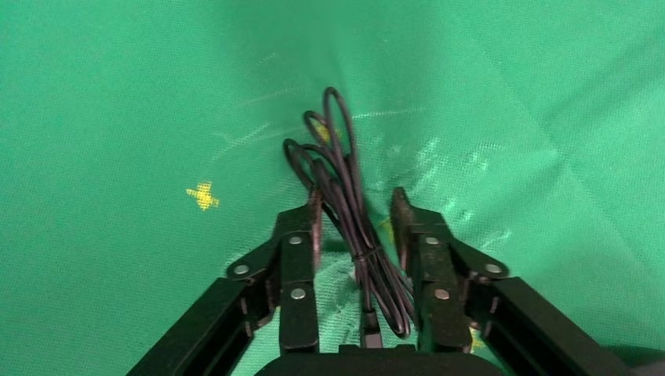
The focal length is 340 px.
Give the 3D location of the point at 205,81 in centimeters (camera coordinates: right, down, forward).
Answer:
(-6.9, -5.9, 18.2)

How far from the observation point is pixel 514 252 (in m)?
0.183

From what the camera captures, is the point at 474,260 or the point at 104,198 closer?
the point at 474,260

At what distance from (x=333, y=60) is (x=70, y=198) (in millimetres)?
153

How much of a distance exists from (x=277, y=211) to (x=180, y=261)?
5.4cm

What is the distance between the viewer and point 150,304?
167 millimetres

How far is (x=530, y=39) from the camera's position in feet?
0.653

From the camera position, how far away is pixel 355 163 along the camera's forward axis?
167mm

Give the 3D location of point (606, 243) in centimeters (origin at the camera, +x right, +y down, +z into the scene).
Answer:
(15.1, 2.9, 18.8)

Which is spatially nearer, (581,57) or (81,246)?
(81,246)

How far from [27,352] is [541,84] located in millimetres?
301

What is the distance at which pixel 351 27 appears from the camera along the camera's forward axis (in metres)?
0.191

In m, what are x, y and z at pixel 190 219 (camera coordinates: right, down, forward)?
(-0.073, 0.014, 0.173)

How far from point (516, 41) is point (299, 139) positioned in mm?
140

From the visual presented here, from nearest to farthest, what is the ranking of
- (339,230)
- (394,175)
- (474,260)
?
(474,260)
(339,230)
(394,175)

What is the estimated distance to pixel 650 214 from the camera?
19.3 cm

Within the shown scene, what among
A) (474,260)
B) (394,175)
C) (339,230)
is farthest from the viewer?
(394,175)

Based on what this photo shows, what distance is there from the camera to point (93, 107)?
0.577ft

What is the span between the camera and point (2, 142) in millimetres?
171

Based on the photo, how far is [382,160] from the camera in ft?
0.601

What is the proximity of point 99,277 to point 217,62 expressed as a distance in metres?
0.125

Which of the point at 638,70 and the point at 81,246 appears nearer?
the point at 81,246

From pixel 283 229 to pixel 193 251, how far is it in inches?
3.24
